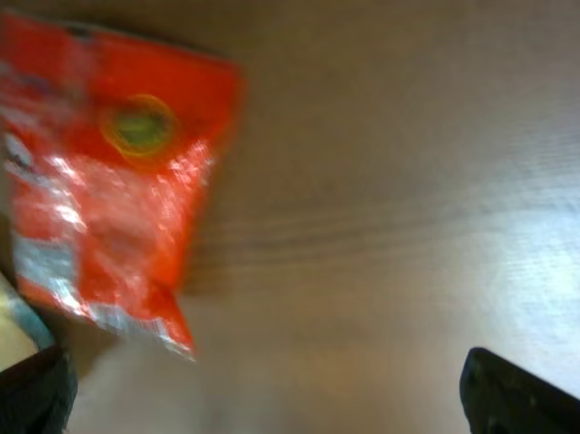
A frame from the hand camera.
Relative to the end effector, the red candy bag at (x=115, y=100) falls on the left.
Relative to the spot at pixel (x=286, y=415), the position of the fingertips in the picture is higher.
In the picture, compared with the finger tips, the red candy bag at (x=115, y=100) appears higher.
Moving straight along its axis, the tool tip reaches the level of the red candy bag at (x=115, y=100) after 10.0 cm.
